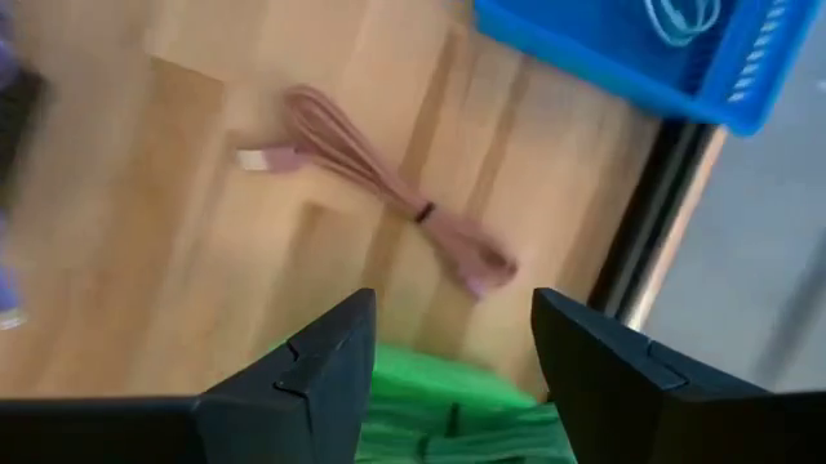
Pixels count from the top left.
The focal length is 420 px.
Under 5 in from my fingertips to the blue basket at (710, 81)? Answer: No
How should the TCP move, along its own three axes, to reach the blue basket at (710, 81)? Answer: Right: 5.8 in / up: 2.1 in / forward: 5.7 in
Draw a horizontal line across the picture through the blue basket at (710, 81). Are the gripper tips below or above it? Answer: Below
